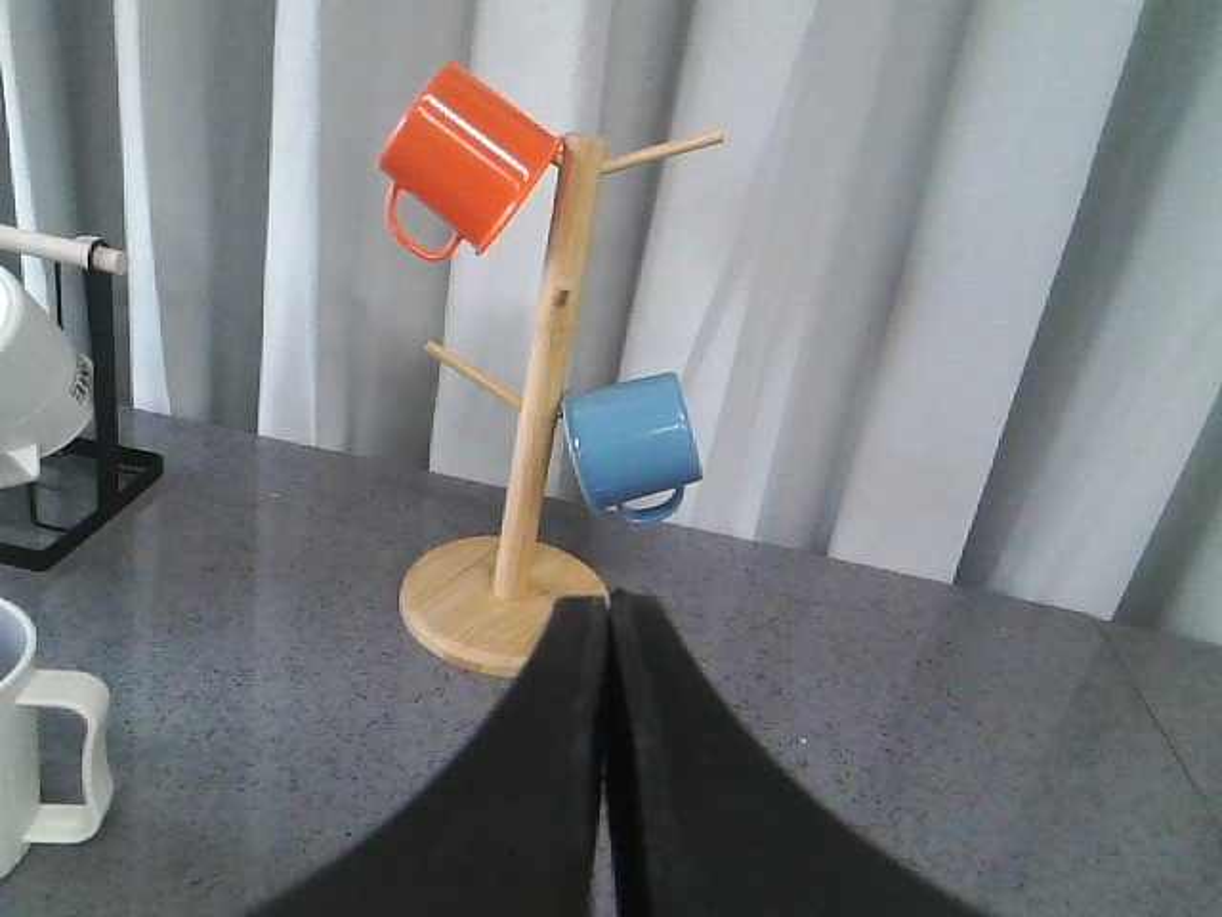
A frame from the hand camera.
Q1. Could you estimate the x, y, z coordinates of the cup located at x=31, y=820 relative to the camera? I'd like them in cm, and the axes are x right, y down, z forward.
A1. (-23.4, 15.2, 37.5)

Q2. How is the wooden mug tree positioned relative to the camera? Give its x, y, z in cm, where the axes are x right, y down, z forward.
A2. (-8.5, 9.5, 56.4)

